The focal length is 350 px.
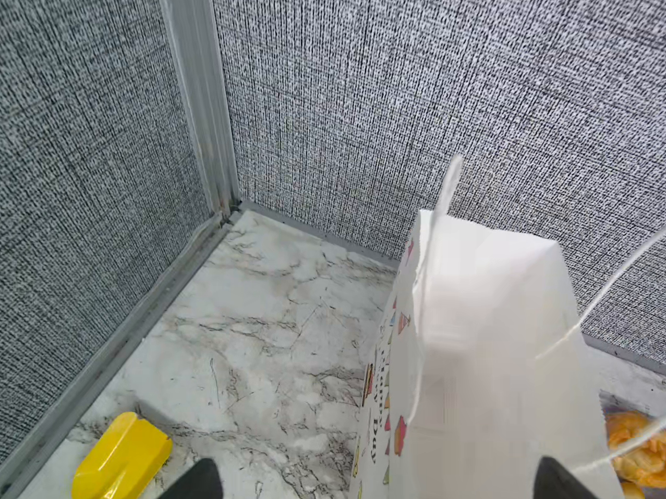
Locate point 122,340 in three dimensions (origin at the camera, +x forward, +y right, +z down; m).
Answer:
(0.514, -0.288, 0.122)

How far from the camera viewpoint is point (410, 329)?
0.206 m

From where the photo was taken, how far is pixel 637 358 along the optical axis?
519mm

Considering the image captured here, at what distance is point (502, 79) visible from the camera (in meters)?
0.379

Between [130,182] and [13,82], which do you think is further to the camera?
[130,182]

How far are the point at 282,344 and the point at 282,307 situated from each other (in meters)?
0.055

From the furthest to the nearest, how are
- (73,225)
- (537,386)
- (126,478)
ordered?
(73,225) → (126,478) → (537,386)

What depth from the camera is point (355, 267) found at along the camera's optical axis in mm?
566

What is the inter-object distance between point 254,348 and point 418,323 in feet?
1.051

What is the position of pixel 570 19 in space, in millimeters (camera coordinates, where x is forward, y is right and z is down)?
(323, 227, -204)

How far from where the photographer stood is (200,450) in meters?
0.392

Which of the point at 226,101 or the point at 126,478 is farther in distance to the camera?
the point at 226,101

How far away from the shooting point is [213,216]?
26.00 inches

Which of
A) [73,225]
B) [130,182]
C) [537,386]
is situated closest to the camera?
[537,386]

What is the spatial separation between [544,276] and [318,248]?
0.380m

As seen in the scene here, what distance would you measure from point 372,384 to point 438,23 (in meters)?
0.360

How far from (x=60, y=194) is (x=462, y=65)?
443mm

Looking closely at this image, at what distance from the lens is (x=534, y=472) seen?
229 mm

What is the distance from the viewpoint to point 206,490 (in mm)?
90

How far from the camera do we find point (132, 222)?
1.644 feet

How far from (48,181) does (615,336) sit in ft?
2.589

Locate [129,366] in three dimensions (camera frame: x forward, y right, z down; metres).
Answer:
(0.444, -0.242, 0.135)

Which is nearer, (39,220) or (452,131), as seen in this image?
(39,220)
